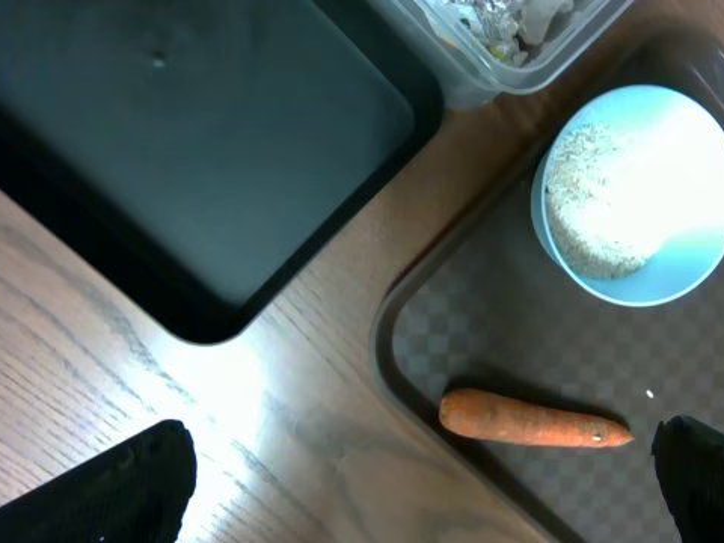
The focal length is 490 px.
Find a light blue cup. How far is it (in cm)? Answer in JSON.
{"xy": [644, 110], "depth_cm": 28.2}
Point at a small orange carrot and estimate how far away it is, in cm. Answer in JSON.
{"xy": [483, 415], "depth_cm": 28.3}
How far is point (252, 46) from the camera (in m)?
0.269
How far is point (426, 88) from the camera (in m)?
0.275
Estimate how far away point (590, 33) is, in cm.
21.5
